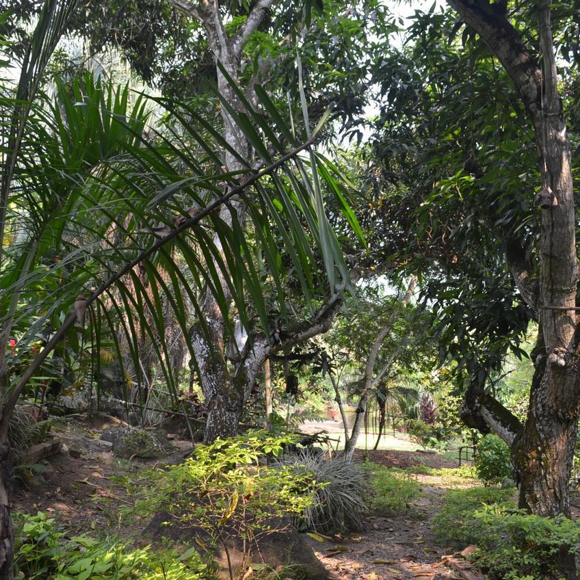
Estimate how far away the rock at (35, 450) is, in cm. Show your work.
Endpoints: (15, 462), (61, 443)
True size ≈ 35.4 cm
Size in the image = √((61 − 15)² + (462 − 443)²) = 50 px
Focal length ≈ 560 px
Distance from the camera = focal length × true size / size in the image = 560 × 35.4 / 50 = 396.5 cm
